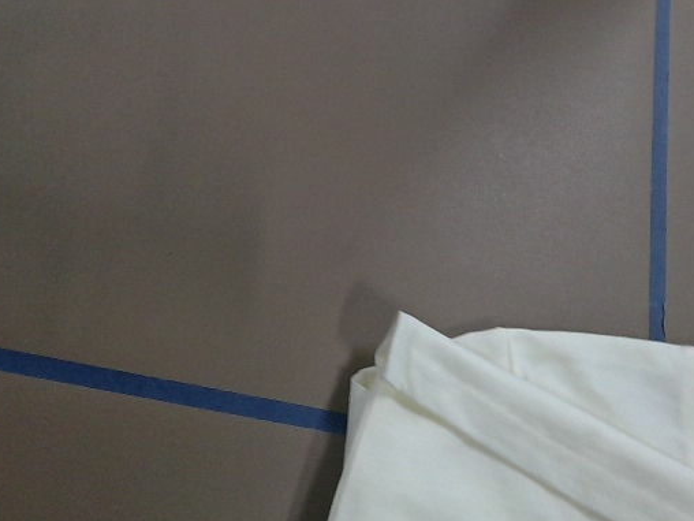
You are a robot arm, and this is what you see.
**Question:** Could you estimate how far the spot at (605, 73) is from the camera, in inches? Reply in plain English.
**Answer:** In camera coordinates, the spot at (605, 73) has a depth of 15.2 in.

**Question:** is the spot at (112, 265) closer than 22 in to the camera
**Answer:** Yep.

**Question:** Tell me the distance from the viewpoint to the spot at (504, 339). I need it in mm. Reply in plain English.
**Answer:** Relative to the camera, the spot at (504, 339) sits at a depth of 332 mm.

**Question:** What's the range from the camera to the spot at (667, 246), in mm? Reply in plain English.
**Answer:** The distance from the camera to the spot at (667, 246) is 365 mm.

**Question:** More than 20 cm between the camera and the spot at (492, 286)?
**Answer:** Yep.

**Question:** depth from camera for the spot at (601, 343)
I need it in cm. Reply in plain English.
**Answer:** From where the picture was taken, the spot at (601, 343) is about 34.1 cm away.

